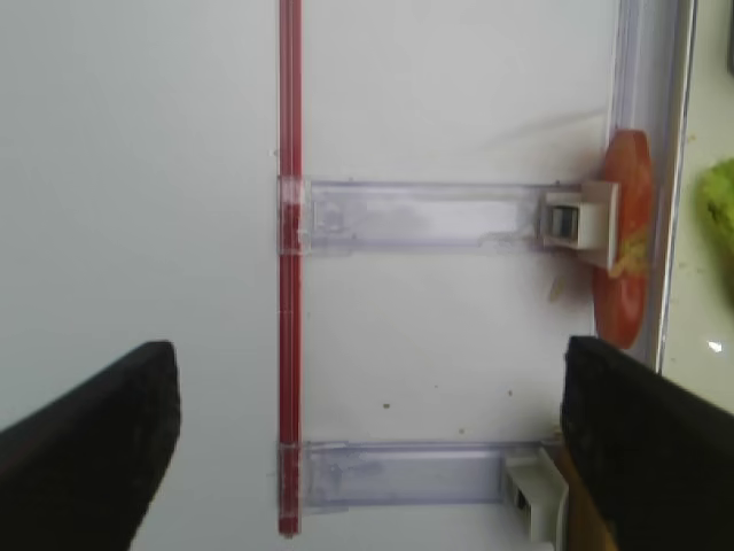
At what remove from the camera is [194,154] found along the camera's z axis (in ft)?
0.906

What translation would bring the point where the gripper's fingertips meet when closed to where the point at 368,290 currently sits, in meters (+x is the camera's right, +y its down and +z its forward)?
(-0.001, -0.006, 0.170)

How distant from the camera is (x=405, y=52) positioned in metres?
0.274

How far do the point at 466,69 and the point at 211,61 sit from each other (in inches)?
4.84

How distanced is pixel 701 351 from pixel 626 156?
134 millimetres

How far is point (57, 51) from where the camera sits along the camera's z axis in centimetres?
26.6

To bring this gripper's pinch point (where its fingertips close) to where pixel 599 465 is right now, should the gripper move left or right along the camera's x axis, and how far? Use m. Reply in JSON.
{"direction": "right", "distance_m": 0.036}

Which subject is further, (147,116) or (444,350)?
(444,350)

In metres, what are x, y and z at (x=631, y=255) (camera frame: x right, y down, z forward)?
(0.108, 0.003, 0.234)

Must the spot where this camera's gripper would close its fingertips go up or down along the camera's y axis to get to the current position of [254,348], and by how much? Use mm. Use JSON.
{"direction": "down", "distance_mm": 24}

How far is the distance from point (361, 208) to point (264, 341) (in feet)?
0.282

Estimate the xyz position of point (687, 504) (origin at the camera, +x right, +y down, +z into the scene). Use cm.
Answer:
(3.8, 3.0, 6.7)

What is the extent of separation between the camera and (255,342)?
0.960ft

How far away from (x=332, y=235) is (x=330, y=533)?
165 mm

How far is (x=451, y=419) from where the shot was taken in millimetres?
305

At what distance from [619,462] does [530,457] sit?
0.801 feet

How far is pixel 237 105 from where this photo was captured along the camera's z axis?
0.274m

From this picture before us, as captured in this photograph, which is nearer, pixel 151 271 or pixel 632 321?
pixel 632 321

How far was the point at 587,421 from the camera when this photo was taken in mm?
94

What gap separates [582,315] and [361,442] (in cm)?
13.6

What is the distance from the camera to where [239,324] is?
29.1 cm

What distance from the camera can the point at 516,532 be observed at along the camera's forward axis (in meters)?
0.316

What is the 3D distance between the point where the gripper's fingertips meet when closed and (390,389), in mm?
186

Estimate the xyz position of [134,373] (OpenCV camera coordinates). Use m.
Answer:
(-0.041, 0.022, 0.098)
